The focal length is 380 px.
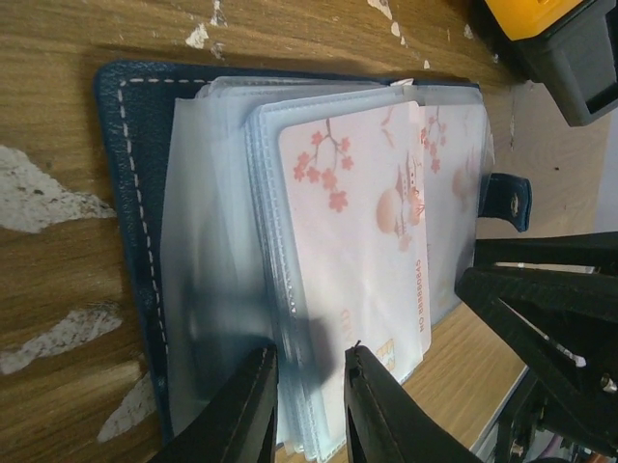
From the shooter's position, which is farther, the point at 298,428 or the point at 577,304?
the point at 577,304

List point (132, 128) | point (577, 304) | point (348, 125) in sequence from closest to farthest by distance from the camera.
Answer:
point (132, 128)
point (348, 125)
point (577, 304)

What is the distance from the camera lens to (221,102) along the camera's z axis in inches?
2.78

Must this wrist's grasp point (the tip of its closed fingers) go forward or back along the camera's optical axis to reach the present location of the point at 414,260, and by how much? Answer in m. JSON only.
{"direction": "forward", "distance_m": 0.026}

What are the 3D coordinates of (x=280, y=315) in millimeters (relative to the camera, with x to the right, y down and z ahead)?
(-6, 18, 85)

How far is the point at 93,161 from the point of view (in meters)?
0.067

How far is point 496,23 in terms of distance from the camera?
180 mm

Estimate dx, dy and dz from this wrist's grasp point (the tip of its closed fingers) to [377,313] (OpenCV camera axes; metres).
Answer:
(0.019, -0.011, 0.015)

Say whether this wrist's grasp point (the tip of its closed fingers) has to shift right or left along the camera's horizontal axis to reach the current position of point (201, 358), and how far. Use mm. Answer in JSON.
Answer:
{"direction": "left", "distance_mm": 24}

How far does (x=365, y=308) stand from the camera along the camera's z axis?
0.105 meters

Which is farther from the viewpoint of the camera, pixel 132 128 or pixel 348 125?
pixel 348 125

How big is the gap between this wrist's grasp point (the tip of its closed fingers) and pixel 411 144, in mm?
70

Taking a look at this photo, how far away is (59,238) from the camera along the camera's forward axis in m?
0.065

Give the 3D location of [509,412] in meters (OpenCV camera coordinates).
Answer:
(0.169, 0.148, 0.314)

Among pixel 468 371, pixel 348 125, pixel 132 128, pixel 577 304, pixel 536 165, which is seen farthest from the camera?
pixel 536 165

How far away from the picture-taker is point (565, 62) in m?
0.150

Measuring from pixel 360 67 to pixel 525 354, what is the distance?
132 millimetres

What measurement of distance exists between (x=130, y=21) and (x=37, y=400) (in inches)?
2.75

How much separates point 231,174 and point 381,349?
73 millimetres

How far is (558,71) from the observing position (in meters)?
0.154

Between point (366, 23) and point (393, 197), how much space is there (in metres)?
0.053

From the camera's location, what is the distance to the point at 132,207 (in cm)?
7.1

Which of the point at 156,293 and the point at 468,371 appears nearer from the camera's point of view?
the point at 156,293

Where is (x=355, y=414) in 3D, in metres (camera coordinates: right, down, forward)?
(0.010, 0.038, 0.081)

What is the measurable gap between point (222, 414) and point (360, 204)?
0.059 metres

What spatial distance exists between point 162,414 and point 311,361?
0.035 metres

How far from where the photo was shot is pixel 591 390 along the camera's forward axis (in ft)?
0.473
